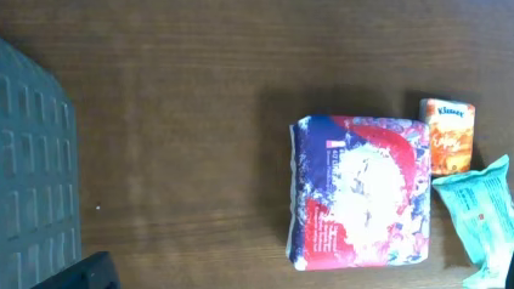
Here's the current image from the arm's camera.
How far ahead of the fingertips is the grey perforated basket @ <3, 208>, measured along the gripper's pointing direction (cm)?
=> 12.0 centimeters
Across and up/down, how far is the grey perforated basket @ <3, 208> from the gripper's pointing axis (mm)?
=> Left: 189 millimeters, then down: 73 millimeters
